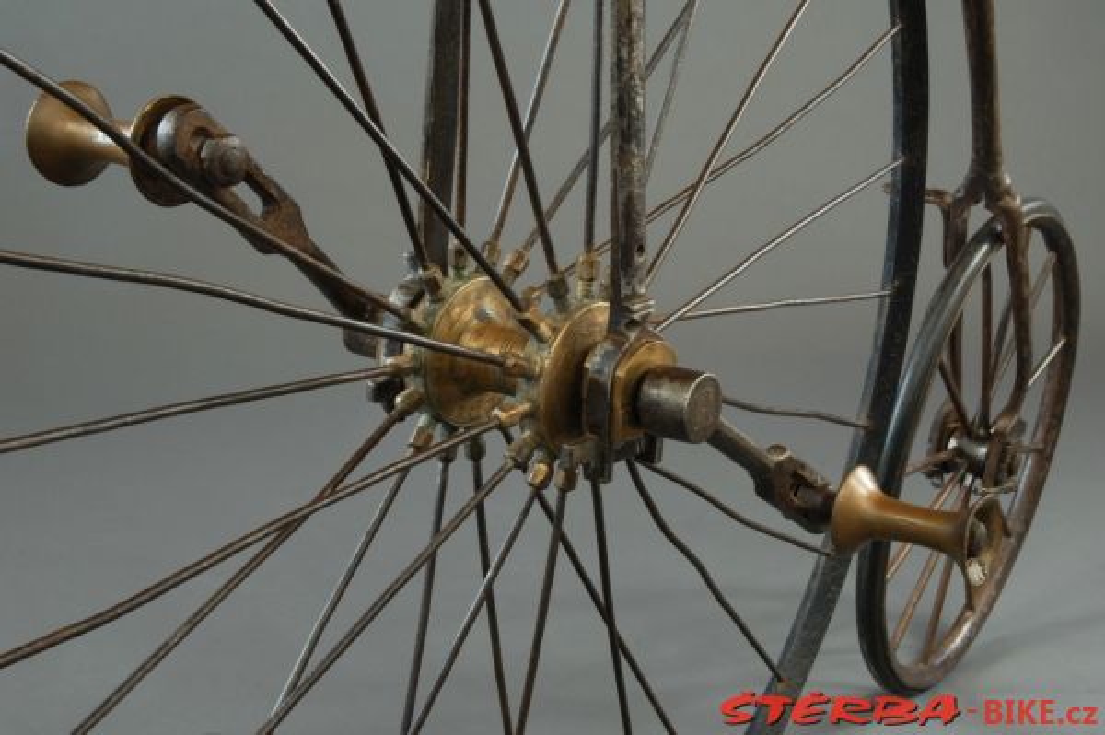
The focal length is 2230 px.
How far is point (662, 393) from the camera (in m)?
1.206
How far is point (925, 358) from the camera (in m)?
1.452
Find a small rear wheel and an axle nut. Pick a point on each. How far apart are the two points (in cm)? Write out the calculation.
Small rear wheel: at (967, 448), depth ≈ 159.8 cm
Axle nut: at (678, 404), depth ≈ 120.0 cm
Difference across the image ≈ 23.3 cm
Depth difference = 159.8 − 120.0 = 39.8 cm
Straight-line distance = √(difference across the image² + depth difference²) = √(23.3² + 39.8²) = 46.1 cm
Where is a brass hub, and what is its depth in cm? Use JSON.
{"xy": [514, 343], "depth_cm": 125.9}
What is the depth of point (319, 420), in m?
2.113
